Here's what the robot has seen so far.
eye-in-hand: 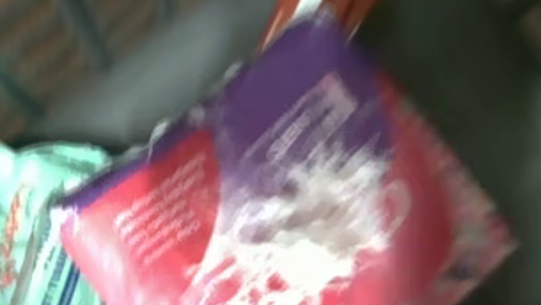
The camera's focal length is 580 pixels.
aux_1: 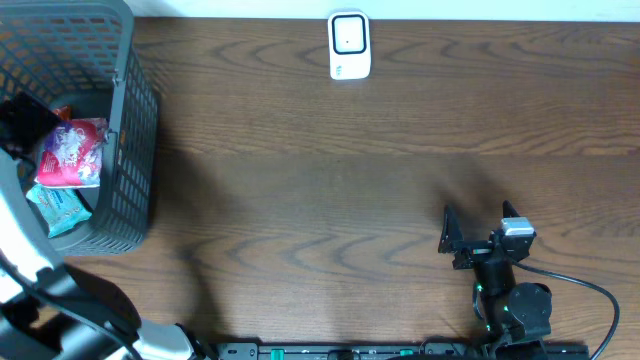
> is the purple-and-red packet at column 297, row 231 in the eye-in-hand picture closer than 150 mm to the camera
no
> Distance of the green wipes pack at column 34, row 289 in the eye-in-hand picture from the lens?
224 mm
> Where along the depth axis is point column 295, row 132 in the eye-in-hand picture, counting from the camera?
202 mm
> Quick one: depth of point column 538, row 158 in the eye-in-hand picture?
309 mm
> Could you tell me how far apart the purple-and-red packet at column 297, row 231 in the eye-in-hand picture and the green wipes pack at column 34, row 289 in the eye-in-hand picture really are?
111 mm
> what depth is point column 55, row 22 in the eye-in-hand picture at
192 mm
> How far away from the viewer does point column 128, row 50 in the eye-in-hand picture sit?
259 mm
